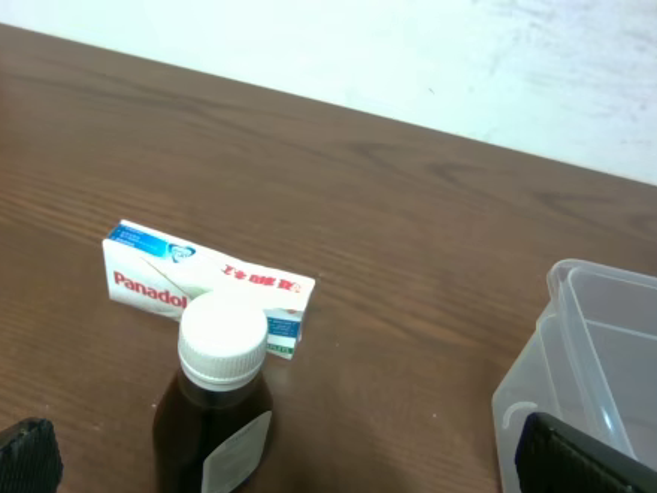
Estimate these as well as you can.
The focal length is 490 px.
The camera sees the bottle at a depth of 6.7 inches.
Measured sideways from the fingers, the position of the bottle is 0.8 inches to the left.
